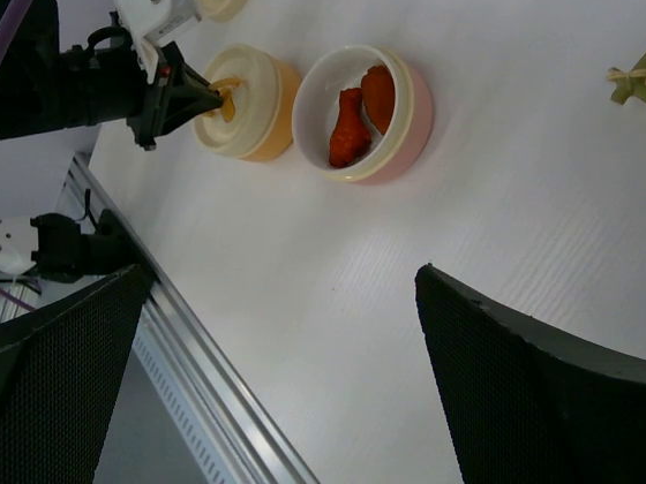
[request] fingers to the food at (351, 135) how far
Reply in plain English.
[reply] Distance is 0.253 metres.
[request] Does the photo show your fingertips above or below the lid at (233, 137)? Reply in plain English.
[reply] The fingertips appear below the lid at (233, 137) in the photo.
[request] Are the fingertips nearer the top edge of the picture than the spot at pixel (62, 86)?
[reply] No.
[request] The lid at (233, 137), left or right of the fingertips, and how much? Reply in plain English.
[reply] From here, 0.049 metres left.
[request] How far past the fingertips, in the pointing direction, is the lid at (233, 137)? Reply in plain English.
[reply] The lid at (233, 137): 0.262 metres.
